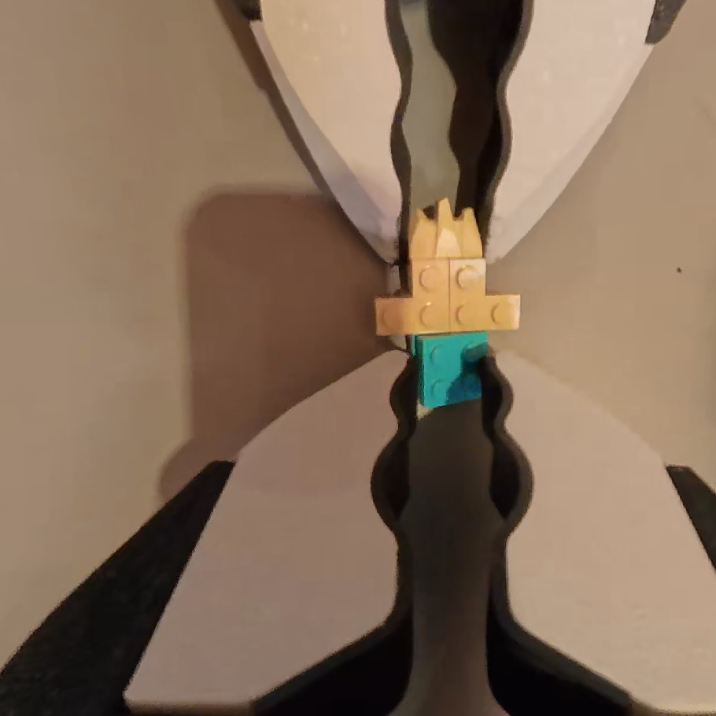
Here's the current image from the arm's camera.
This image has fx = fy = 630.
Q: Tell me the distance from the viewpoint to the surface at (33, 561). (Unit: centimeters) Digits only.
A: 15.9
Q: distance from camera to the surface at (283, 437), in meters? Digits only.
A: 0.103
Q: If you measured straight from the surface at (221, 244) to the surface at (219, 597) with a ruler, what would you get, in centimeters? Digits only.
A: 10.4
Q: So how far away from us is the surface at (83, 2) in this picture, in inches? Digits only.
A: 6.6
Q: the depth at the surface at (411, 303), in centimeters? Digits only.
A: 13.9
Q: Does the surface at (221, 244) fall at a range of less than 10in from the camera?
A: yes
